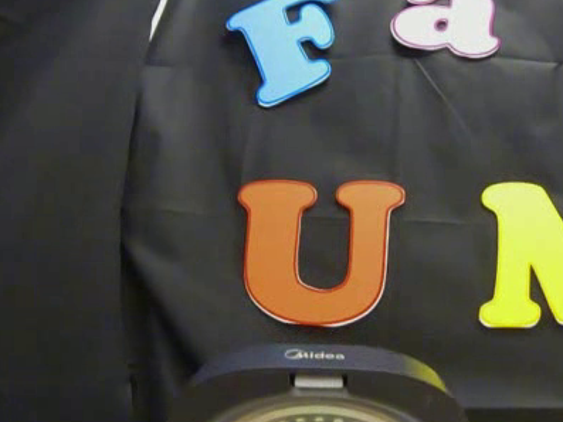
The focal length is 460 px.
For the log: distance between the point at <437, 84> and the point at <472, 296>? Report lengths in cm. 47.8 centimetres
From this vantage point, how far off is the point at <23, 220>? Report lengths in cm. 73.5 centimetres
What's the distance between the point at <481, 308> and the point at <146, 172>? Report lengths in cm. 74.5 centimetres
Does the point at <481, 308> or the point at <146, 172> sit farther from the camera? the point at <146, 172>
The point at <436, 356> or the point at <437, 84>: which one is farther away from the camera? the point at <437, 84>
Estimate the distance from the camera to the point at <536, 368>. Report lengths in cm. 64.3 centimetres
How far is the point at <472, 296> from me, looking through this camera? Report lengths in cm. 71.5 centimetres
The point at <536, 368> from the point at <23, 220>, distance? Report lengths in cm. 96.9 centimetres
